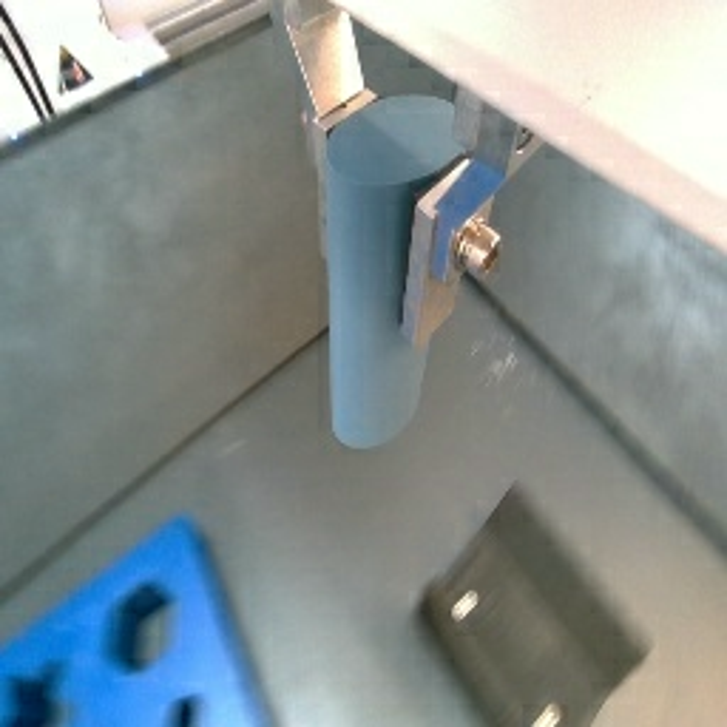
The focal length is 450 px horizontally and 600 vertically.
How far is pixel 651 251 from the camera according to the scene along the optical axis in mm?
388

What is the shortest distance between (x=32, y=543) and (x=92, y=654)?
4.44 inches

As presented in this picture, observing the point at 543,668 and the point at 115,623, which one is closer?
the point at 115,623

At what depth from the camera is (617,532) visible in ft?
1.210

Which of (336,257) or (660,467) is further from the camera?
(660,467)

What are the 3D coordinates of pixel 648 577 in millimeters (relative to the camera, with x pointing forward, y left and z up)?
(353, -236, -127)

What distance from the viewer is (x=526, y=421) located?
0.413 meters

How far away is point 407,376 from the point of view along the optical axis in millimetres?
170

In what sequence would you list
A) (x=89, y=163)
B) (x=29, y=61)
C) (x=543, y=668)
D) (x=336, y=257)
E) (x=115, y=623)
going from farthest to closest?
(x=29, y=61)
(x=89, y=163)
(x=543, y=668)
(x=115, y=623)
(x=336, y=257)

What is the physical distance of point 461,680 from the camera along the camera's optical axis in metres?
0.312

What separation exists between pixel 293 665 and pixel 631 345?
0.351 metres

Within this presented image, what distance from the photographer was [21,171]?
324 millimetres

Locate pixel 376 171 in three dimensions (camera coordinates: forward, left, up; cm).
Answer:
(11.8, -0.6, 3.9)

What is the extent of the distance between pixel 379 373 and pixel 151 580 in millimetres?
232

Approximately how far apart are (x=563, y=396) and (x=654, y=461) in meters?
0.084

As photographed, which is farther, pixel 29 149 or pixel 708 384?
pixel 708 384

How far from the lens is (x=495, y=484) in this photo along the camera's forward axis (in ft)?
1.269

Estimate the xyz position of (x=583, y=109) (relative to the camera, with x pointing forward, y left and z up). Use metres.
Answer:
(0.067, -0.035, 0.029)

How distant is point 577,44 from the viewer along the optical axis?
0.067m

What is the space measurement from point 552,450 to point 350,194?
0.345 metres

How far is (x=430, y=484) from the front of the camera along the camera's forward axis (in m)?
0.388

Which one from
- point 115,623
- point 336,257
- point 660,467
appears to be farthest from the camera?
point 660,467

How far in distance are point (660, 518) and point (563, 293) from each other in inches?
6.65
